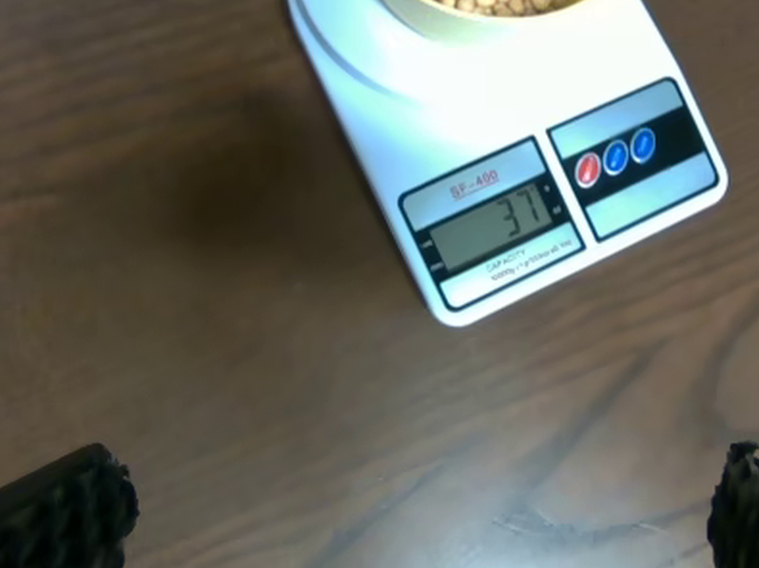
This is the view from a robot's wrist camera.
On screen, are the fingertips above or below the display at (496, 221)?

below

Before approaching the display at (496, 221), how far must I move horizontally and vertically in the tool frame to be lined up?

29 mm to the right and 28 mm down

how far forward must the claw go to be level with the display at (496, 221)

roughly 182 mm

